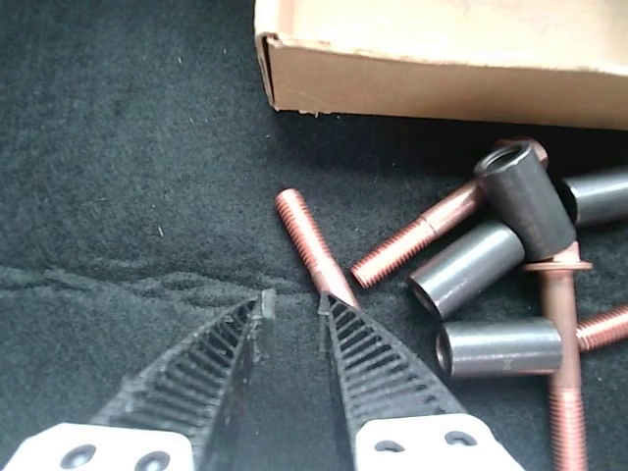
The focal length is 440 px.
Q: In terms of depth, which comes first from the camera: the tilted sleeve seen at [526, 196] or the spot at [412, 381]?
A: the spot at [412, 381]
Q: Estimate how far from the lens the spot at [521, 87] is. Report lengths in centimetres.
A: approximately 13.3 cm
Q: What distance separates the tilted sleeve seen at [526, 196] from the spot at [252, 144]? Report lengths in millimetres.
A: approximately 90 mm
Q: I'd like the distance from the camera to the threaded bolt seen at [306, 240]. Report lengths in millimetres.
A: approximately 142 mm
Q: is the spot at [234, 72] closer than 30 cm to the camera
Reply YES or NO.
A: YES
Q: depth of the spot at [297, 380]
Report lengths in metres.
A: approximately 0.140 m
